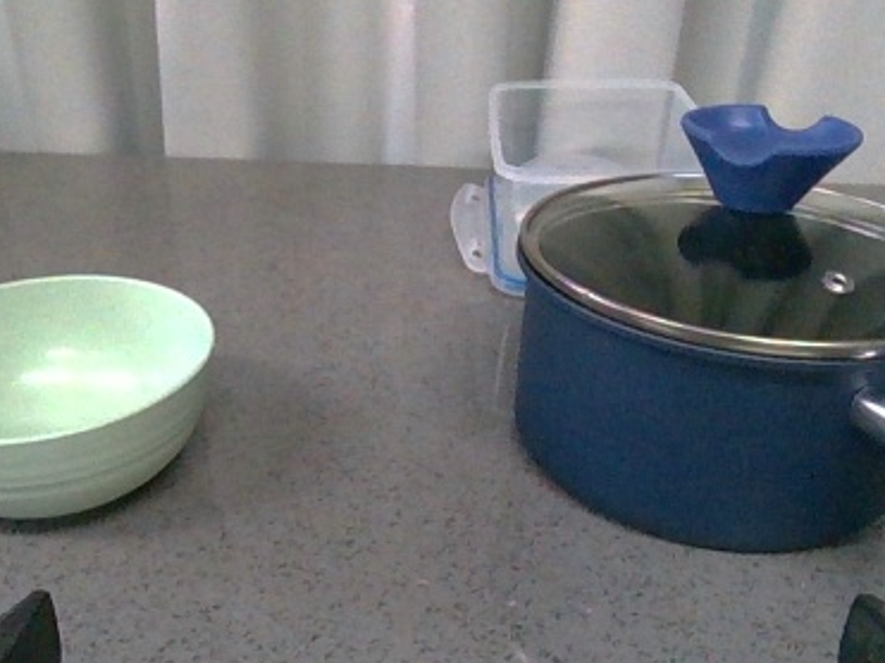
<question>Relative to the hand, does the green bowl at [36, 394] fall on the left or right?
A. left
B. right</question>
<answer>A. left</answer>
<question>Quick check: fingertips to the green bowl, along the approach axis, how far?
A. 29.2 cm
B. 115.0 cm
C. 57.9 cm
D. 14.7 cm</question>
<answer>A. 29.2 cm</answer>
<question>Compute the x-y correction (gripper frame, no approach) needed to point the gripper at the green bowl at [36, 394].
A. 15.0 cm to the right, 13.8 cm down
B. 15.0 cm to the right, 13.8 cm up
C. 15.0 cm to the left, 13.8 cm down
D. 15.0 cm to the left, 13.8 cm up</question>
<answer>C. 15.0 cm to the left, 13.8 cm down</answer>
